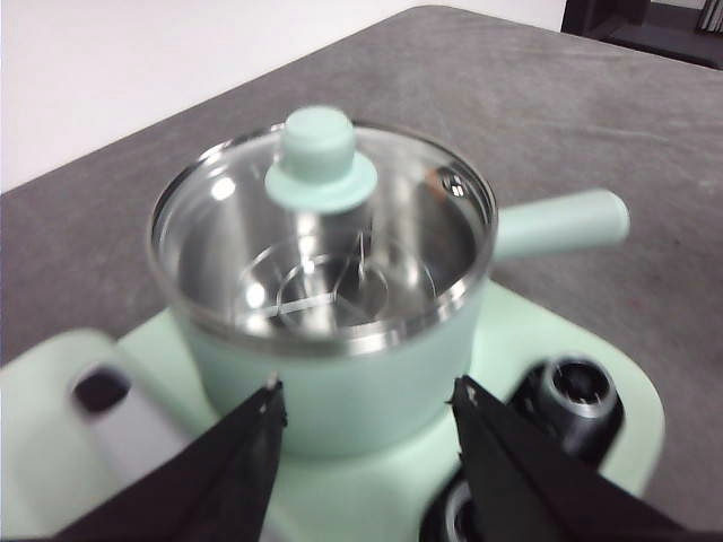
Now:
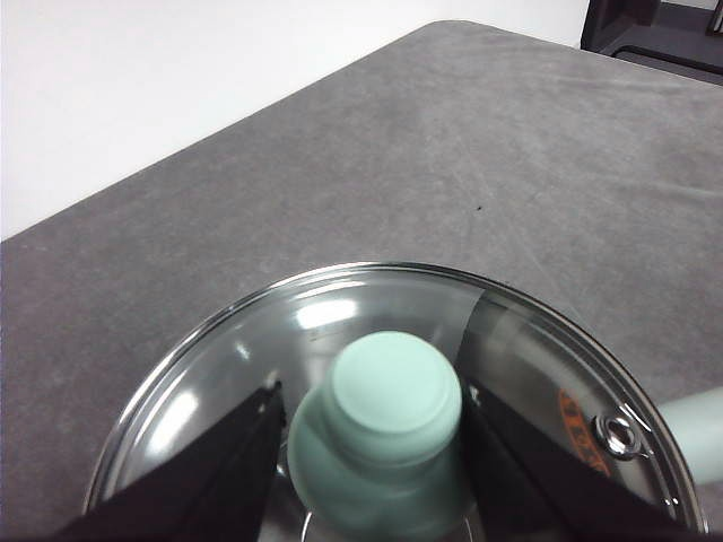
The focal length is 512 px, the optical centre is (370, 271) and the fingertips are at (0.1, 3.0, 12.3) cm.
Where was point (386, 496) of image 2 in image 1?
[322, 190]
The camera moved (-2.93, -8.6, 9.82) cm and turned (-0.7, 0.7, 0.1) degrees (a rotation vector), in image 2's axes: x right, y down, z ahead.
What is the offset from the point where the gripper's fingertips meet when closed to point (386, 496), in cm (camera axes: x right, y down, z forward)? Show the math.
Match in image 1: (322, 190)
Lens distortion: small
Without the rotation = (322, 190) rotated by (0.7, -0.7, -0.1) degrees = (315, 184)
Shift in y = 184 - 496 = -312 px
Pixels from centre = 184 - 271 = -87 px
Depth = (focal length × move down - pixels from centre × move ahead) / shift = (512 × (-8.6) - (-87) × 9.82) / (-312) = (-4403.2 - (-854.34)) / (-312) = -3548.86 / (-312) = 11.4 cm
Right of the camera = (x - centre x) × depth / focal length = (386 - 370) × 11.4 / 512 = 0.4 cm
Down from the camera = (y - centre y) × depth / focal length = (496 - 271) × 11.4 / 512 = 5.0 cm
From the fingertips = (right, down, depth) - fingertips = (0.4, 5.0, 11.4) - (0.1, 3.0, 12.3) = (0.3, 2.0, -0.9) cm
Is that point where the fingertips would close? maybe
